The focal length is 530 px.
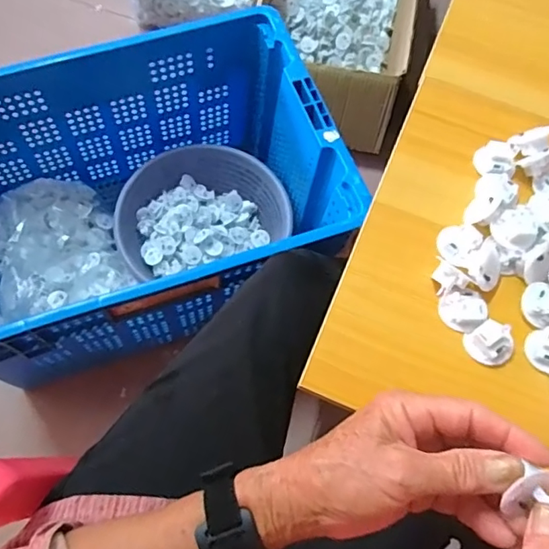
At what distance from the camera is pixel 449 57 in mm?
483

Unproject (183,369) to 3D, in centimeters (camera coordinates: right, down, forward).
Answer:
(-8.7, 9.0, 49.0)

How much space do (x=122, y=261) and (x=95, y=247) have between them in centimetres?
6.6

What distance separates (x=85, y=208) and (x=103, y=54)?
0.271 metres

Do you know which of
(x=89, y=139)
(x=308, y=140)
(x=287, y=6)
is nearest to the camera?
(x=308, y=140)

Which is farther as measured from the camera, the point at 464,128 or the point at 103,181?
the point at 103,181

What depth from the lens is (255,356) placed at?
1.664ft

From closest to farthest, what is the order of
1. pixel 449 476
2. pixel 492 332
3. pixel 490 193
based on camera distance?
1. pixel 449 476
2. pixel 492 332
3. pixel 490 193

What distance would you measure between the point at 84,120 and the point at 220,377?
57.4 cm

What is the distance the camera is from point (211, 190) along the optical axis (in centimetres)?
97.6

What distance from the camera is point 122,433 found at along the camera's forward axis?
0.462 metres

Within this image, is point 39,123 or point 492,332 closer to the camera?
point 492,332

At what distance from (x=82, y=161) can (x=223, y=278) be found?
1.388ft

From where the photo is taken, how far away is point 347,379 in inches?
14.45

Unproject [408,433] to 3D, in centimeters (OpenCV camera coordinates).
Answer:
(7.4, 9.0, 30.0)

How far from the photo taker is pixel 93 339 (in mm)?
753

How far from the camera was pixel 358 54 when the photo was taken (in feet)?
3.848

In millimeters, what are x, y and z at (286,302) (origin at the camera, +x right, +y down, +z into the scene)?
(10, 29, 537)

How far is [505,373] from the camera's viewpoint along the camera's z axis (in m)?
0.373

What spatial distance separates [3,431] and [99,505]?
67.8 centimetres

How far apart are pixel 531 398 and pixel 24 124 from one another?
785 mm

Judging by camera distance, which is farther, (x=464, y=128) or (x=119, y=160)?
(x=119, y=160)

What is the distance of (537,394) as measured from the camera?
1.210 feet
